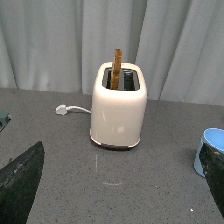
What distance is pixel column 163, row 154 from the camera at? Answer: Its depth is about 492mm.
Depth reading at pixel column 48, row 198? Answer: Estimated at 363mm.
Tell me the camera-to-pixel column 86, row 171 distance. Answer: Depth: 428mm.
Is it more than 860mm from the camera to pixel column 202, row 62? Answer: no
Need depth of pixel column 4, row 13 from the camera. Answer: Depth: 602mm.
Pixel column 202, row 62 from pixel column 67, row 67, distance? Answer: I get 481mm.
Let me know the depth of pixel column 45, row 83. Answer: The camera is 737mm from pixel column 45, row 83.
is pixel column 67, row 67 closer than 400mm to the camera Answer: no
